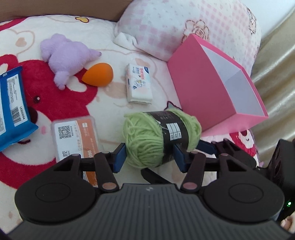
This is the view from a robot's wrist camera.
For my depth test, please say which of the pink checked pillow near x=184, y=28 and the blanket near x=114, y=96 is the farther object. Looks like the pink checked pillow.
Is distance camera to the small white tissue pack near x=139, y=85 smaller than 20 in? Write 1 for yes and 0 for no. 1
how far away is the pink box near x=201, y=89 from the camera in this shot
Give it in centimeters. It's about 24.3 cm away.
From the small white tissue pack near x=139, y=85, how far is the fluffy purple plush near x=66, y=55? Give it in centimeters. I get 13.8 cm.
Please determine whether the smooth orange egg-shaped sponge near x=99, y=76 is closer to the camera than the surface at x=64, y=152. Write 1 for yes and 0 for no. 0
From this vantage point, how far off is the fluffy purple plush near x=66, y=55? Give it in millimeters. About 174 mm from the camera.
